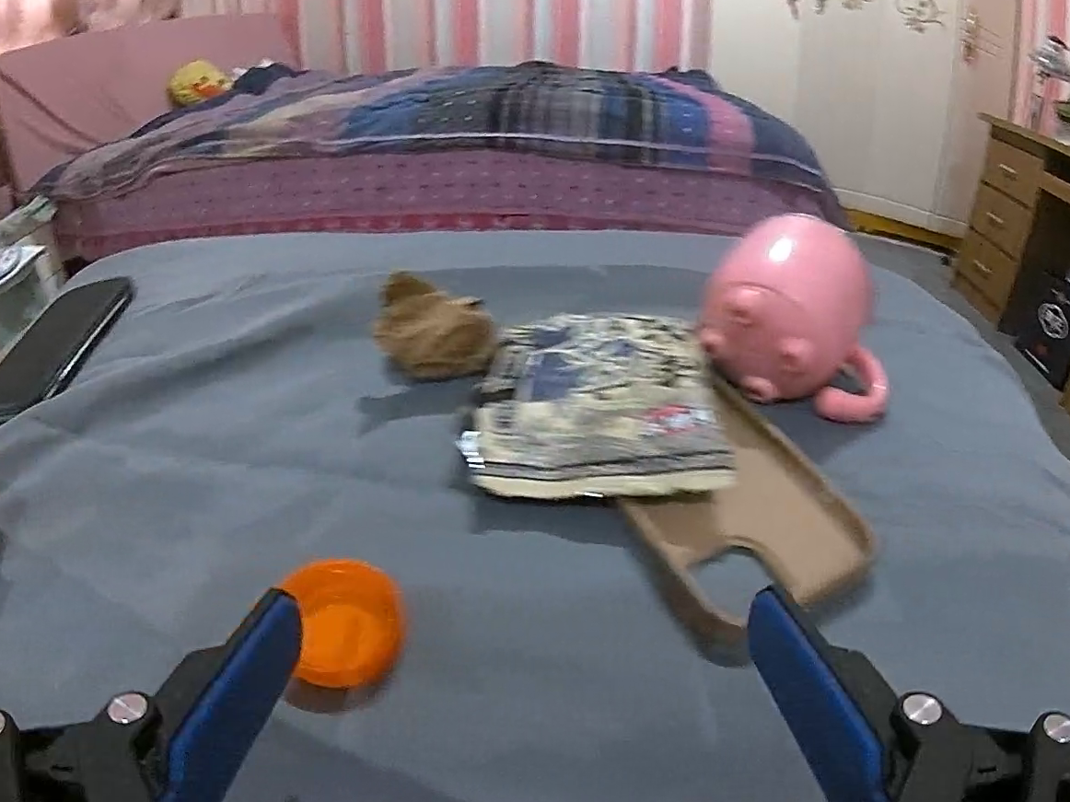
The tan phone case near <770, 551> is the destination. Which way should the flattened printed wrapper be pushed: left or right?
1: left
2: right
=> 2
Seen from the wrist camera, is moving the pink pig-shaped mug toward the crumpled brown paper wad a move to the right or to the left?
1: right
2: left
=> 2
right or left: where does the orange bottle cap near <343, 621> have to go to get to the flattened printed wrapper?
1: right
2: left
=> 1
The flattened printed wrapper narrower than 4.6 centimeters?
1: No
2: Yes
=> 1
